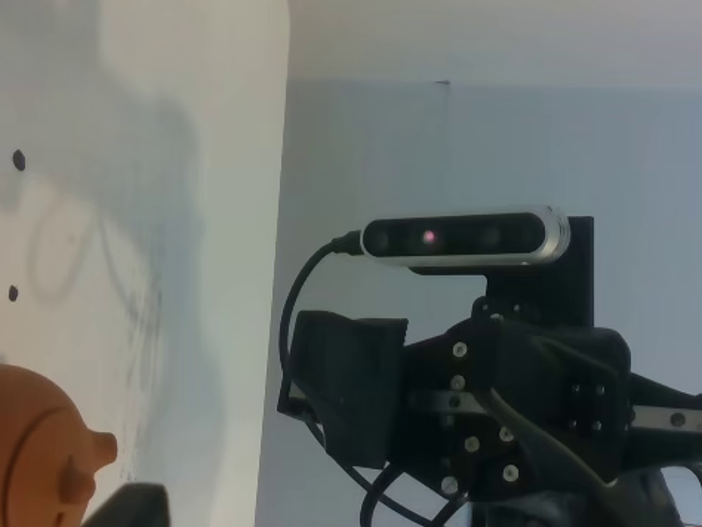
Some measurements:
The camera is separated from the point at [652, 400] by twenty-seven centimetres.
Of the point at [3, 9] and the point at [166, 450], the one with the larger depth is the point at [166, 450].
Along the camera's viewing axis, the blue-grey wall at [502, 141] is ninety-two centimetres out.
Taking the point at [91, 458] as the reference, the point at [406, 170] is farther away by sixty centimetres.
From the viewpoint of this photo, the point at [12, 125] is thirty-six centimetres away.
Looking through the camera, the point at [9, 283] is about thirty-seven centimetres away.
